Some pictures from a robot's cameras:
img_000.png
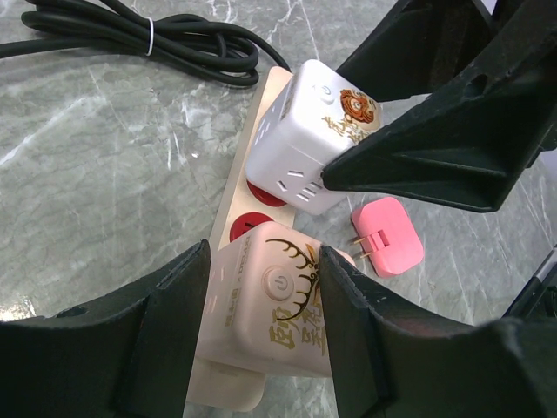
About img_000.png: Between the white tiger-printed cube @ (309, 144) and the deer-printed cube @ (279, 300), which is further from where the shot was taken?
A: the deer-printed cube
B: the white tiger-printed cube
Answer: B
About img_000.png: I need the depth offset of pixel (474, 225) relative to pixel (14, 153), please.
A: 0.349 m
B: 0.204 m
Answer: B
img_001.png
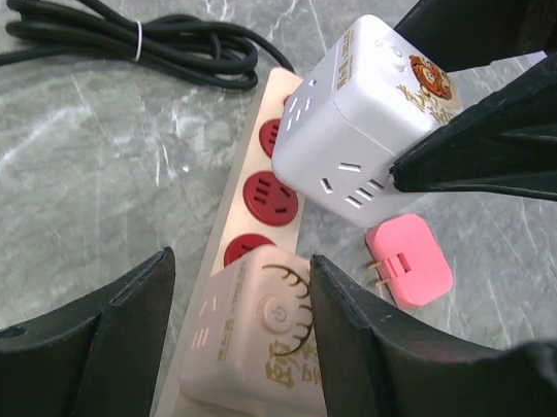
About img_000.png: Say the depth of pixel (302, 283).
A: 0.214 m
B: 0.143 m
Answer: B
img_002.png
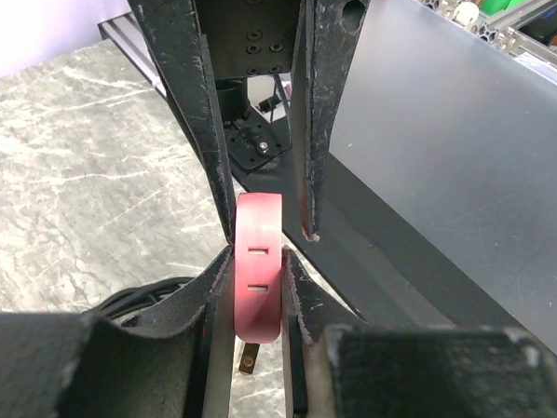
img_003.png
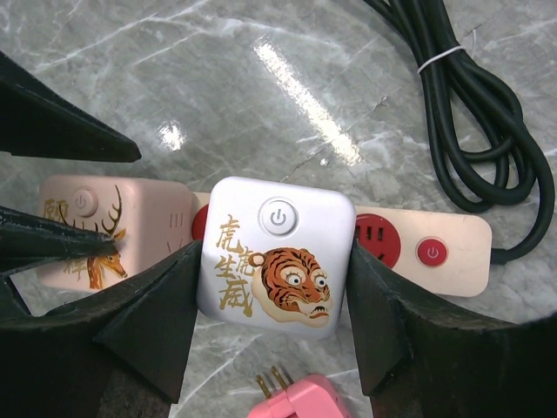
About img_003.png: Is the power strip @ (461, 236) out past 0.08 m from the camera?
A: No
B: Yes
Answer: B
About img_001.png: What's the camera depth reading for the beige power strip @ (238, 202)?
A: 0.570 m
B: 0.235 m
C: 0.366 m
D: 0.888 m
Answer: B
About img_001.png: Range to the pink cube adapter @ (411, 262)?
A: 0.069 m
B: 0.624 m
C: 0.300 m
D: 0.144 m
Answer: C
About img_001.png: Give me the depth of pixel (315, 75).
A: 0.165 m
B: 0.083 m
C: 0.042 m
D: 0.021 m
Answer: A
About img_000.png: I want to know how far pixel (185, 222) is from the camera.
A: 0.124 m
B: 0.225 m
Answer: B
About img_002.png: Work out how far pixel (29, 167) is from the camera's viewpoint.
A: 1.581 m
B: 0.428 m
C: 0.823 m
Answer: B
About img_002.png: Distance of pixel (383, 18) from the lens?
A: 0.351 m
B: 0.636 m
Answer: B
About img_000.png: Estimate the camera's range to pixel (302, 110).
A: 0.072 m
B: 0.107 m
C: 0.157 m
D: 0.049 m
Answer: C
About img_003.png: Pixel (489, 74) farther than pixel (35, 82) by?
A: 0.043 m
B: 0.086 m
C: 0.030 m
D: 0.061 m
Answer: A
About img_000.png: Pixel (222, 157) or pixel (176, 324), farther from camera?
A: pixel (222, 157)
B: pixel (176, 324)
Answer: A
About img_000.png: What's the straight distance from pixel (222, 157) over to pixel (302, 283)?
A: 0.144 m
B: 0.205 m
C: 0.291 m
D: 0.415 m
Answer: A
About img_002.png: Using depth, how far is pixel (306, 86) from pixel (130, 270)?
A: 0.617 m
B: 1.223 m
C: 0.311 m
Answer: C
